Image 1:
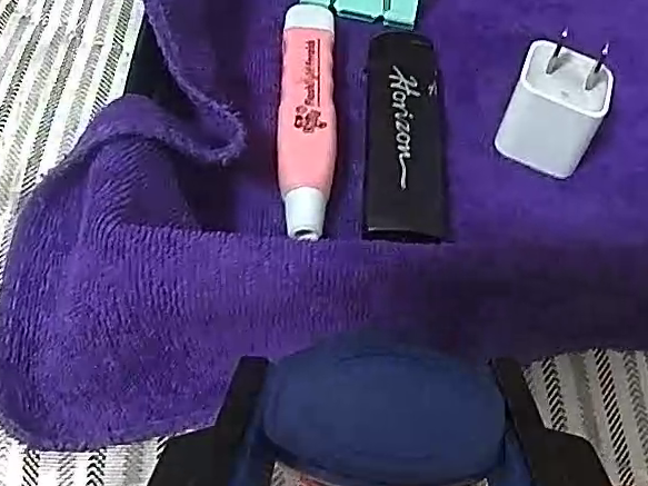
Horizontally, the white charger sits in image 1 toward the right.
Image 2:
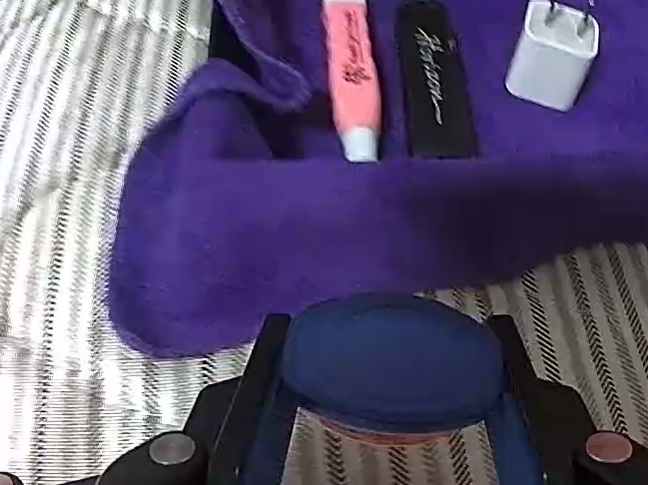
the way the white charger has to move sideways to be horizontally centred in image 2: left.
